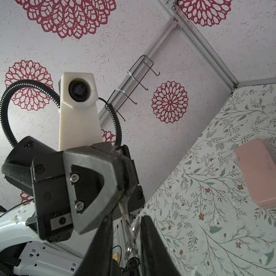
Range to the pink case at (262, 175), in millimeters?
Approximately 374 mm.

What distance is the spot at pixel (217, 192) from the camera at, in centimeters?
I'd say 47.0 cm.

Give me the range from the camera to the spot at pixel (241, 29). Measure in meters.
It's roughly 0.524 m from the lens.

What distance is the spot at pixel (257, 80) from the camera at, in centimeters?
It's roughly 62.1 cm from the lens.

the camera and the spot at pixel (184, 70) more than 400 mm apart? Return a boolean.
True

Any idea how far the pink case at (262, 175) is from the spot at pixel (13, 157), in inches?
Looks like 18.6 in.

